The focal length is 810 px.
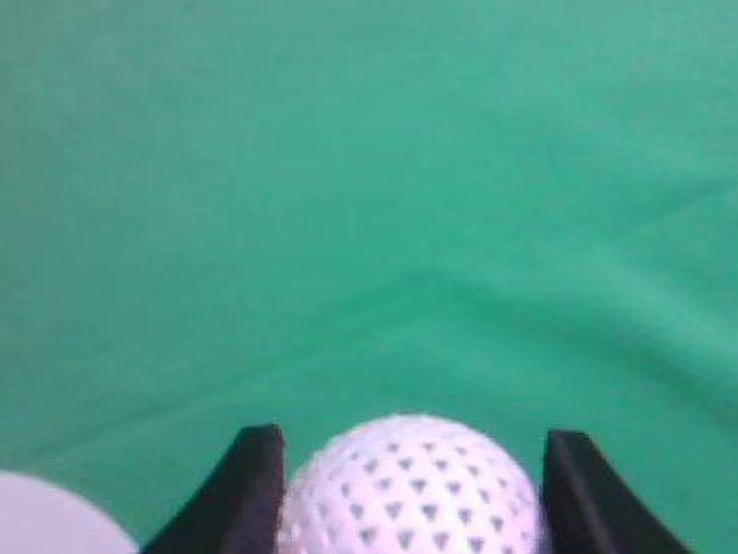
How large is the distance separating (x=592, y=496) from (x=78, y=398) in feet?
0.638

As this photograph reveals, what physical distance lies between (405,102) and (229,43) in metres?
0.054

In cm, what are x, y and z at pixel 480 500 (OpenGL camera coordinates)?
(1.4, -2.8, -10.2)

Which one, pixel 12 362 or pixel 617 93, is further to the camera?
pixel 12 362

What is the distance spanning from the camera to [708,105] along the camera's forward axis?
0.726 feet

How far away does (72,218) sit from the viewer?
249 mm

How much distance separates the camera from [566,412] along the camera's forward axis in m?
0.233

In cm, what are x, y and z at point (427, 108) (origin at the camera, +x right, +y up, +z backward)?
(1.7, 4.8, -23.2)

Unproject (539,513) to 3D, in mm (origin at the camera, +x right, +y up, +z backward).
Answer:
(22, -30, -104)

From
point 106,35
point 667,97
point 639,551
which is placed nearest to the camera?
point 639,551

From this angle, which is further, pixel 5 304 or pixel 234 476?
pixel 5 304

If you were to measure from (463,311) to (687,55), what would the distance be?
9.3 cm

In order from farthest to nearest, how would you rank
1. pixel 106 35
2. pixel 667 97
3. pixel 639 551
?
pixel 106 35, pixel 667 97, pixel 639 551

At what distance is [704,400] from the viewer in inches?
8.94

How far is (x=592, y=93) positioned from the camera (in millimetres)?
225

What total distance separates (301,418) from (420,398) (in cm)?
3.6

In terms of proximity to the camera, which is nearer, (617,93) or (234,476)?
(234,476)

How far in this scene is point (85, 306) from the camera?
0.250 meters

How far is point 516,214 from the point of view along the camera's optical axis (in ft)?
0.756

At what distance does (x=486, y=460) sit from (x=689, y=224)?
5.63 inches

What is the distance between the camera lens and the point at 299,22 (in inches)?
9.27

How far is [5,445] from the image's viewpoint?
0.842ft

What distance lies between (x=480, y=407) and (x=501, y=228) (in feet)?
0.172
